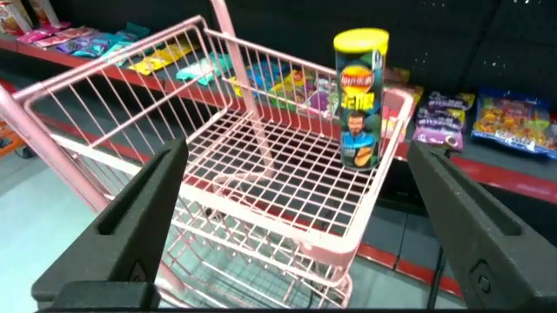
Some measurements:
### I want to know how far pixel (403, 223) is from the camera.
About 97.5 cm.

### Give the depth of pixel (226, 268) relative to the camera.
About 98.9 cm.

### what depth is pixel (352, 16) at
About 81.3 cm.

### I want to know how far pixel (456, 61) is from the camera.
About 77.4 cm.

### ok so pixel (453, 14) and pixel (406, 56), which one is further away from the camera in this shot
Pixel (406, 56).

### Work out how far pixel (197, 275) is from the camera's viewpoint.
About 97.4 cm.

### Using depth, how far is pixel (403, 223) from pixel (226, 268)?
About 63.0 cm.

